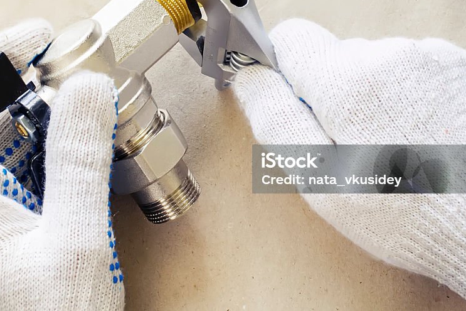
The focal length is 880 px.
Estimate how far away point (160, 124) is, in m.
0.372
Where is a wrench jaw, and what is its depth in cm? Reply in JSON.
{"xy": [221, 20], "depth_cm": 37.2}
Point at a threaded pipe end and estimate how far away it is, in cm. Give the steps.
Pixel: (173, 202)
Endpoints: (147, 219), (199, 185)
Size in the image = sqrt((199 - 147)**2 + (219 - 185)**2) = 62 px
Actual size ~ 2.6 cm
Depth = focal length * actual size / size in the image = 880 * 2.6 / 62 = 36.9 cm
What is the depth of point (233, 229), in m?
0.396
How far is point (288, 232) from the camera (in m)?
0.394
